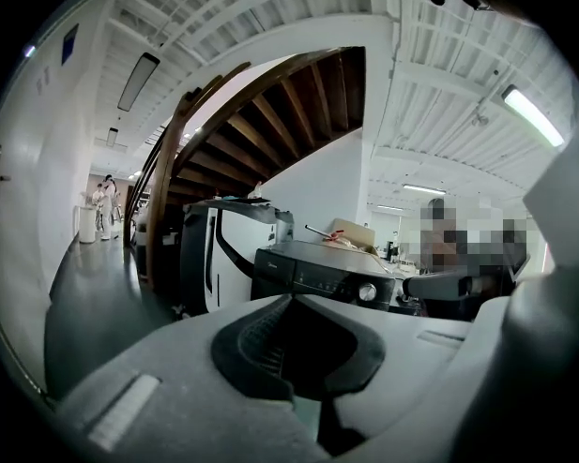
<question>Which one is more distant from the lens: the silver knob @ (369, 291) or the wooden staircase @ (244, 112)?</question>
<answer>the wooden staircase</answer>
